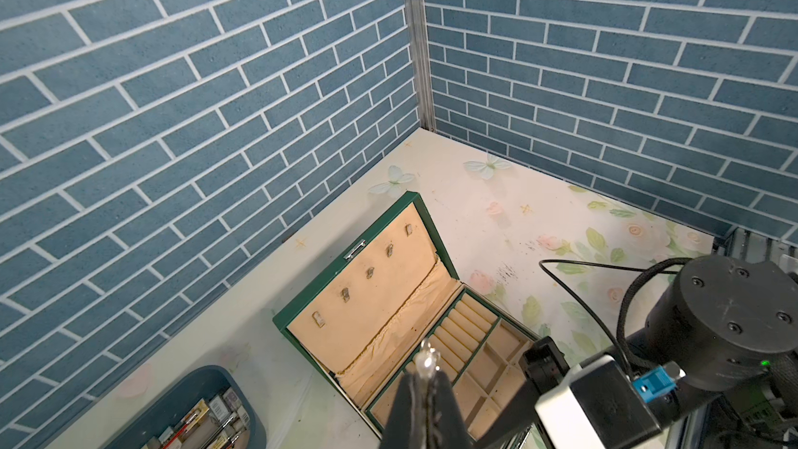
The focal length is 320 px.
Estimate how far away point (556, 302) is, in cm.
54.6
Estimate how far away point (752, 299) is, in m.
0.189
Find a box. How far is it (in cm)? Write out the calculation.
Pixel: (388, 297)
Edges: (349, 401), (470, 288)
Span in the image = √((470 - 349)² + (401 - 288)²) = 166 px
Actual span ≈ 22.5 cm
Depth = focal length · actual span / span in the image = 320 · 22.5 / 166 = 43.4 cm
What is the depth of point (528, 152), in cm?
81.2
